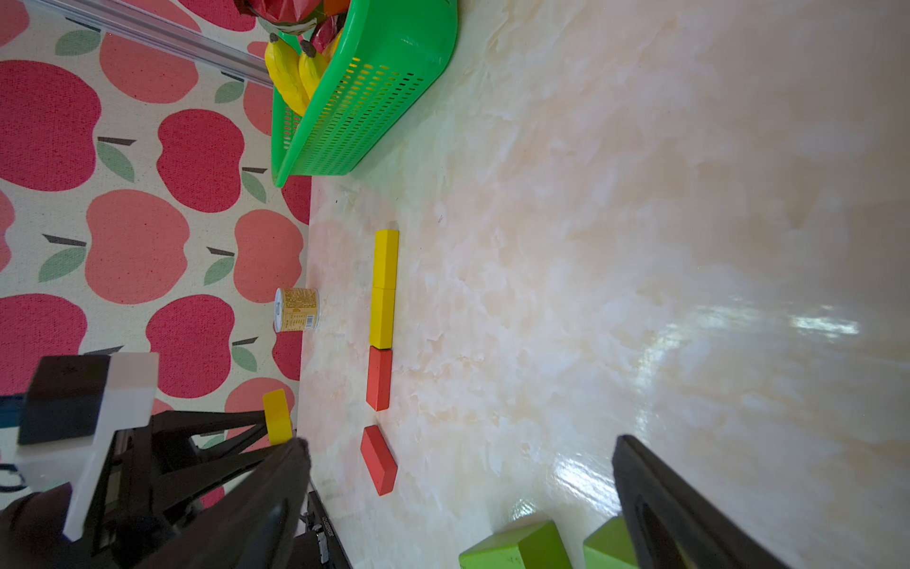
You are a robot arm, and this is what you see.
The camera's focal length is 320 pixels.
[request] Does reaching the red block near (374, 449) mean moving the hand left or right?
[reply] Left
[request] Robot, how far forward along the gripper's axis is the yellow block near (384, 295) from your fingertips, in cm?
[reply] 23.7 cm
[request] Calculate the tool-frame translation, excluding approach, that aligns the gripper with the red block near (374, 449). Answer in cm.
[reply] 8.7 cm to the left, 21.7 cm down
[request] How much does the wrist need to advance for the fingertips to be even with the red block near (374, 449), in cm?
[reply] 16.5 cm
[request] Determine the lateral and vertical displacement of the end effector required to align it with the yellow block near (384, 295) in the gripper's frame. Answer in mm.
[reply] 78 mm to the left, 82 mm down
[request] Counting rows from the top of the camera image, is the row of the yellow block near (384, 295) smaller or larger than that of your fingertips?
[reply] Smaller
